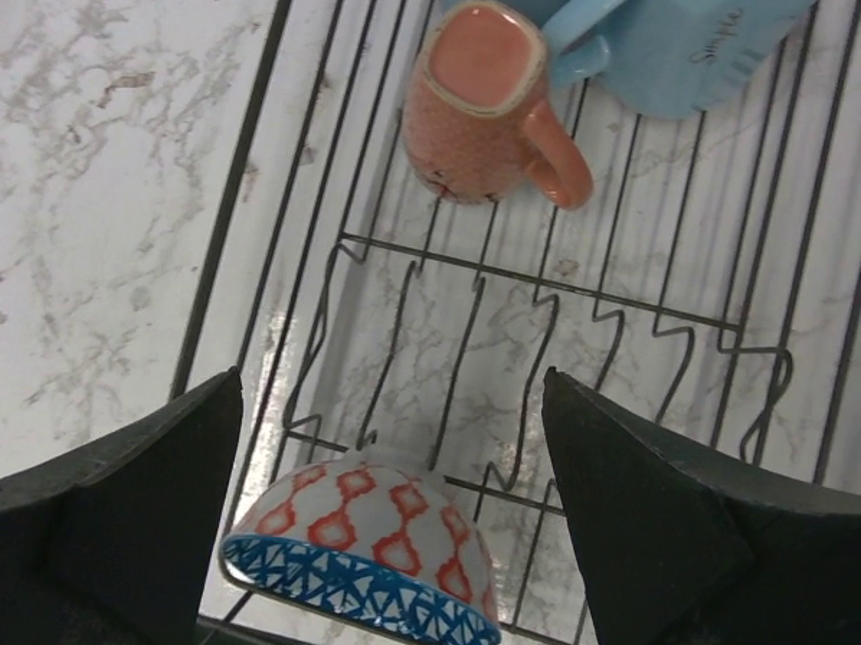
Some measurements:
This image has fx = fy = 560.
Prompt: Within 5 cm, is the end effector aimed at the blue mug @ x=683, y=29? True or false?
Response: false

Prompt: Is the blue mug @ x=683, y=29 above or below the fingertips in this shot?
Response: above

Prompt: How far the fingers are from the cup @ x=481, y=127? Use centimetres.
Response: 11.4 cm

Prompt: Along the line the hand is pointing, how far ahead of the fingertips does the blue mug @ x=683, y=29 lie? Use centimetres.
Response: 14.1 cm

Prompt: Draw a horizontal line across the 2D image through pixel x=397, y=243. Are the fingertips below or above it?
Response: below

